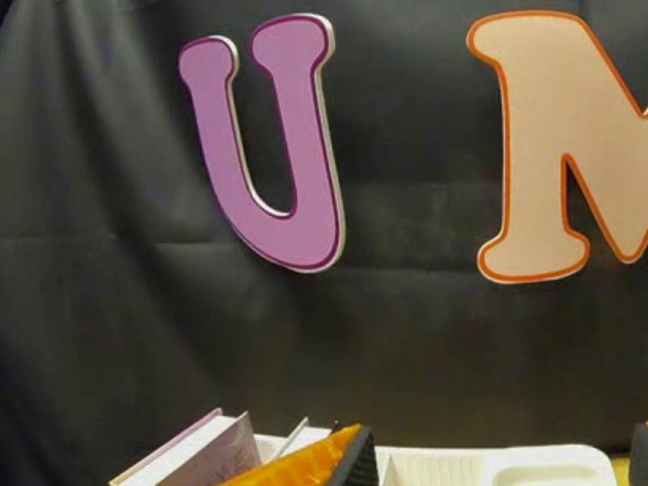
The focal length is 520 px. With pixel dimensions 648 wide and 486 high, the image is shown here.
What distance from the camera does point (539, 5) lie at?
1.506 ft

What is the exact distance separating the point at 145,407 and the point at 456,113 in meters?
0.634

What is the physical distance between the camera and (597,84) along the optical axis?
44.1 centimetres

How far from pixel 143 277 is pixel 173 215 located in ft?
0.370

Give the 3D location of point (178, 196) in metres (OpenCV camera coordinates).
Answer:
(-0.200, -0.066, 0.668)

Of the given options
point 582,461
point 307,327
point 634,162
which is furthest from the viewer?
point 307,327

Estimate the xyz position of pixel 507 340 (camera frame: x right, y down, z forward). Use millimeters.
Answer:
(205, 131, 547)

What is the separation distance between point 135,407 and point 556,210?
25.95 inches

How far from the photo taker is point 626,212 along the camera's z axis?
45.0 cm

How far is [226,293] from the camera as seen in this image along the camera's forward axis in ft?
2.183

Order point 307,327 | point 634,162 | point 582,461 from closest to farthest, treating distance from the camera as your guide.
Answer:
point 582,461, point 634,162, point 307,327

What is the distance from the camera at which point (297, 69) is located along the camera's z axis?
47.0 centimetres

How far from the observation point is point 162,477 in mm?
276

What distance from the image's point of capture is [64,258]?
2.209ft

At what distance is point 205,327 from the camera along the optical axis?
687mm

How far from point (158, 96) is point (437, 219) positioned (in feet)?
1.410

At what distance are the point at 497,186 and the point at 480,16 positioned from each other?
215 millimetres

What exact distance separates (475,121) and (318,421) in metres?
0.489

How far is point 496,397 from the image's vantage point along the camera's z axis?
22.70 inches

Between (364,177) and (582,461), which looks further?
(364,177)

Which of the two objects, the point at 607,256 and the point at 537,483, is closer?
the point at 537,483

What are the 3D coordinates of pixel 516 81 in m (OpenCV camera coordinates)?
(0.188, -0.188, 0.465)

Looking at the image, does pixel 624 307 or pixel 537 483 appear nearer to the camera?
pixel 537 483
